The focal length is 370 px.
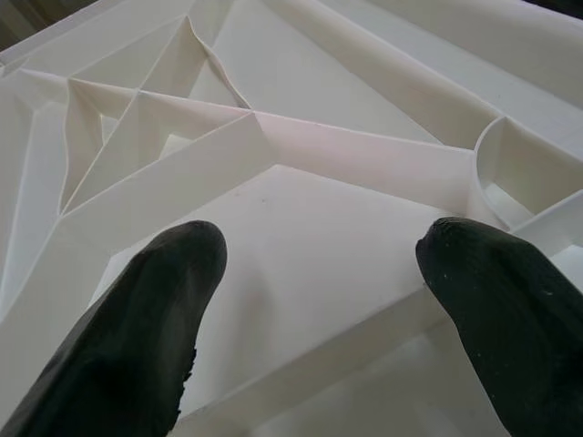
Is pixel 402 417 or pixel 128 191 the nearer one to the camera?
pixel 402 417

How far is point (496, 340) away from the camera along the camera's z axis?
7.2 cm

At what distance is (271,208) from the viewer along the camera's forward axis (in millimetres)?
176

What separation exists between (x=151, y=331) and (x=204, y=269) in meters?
0.03

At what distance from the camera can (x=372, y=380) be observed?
0.382 ft

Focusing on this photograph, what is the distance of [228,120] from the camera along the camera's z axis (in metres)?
0.19

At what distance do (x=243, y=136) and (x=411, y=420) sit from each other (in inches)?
5.29

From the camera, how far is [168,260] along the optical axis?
0.242 ft

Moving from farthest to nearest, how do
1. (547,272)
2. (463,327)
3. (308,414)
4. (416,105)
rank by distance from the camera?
(416,105), (308,414), (463,327), (547,272)

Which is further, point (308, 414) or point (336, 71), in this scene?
point (336, 71)

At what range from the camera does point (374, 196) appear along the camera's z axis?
0.16 metres

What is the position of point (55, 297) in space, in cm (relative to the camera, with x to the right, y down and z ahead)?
(-10.2, 3.3, 15.5)

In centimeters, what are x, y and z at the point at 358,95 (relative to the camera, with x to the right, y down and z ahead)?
(3.5, -6.8, 20.1)

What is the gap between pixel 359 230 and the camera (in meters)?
0.15

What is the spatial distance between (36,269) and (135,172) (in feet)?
0.19

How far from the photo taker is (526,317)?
0.06m

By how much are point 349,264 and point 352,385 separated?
0.04 metres

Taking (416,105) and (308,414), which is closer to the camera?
(308,414)

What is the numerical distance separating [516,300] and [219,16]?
0.999 ft

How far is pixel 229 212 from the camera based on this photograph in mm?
181

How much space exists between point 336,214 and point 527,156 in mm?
75

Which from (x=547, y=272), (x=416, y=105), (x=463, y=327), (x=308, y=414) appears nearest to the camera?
(x=547, y=272)

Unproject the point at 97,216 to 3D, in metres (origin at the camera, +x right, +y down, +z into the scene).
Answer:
(-0.093, -0.001, 0.170)
